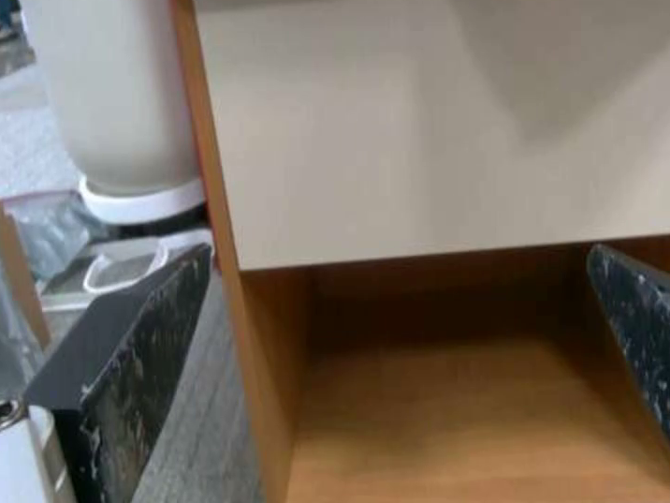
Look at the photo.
Give me the range from the camera to the surface at <357, 332>. I need it in inches. Reply in plain English.
About 24.4 inches.

Guess how far the surface at <612, 90> is from the lens. I need it in inches. Reply in plain English.
It's about 10.4 inches away.

Which one is deeper in the image, the surface at <371, 9> or the surface at <668, 308>? Reply in plain English.
The surface at <371, 9> is farther.

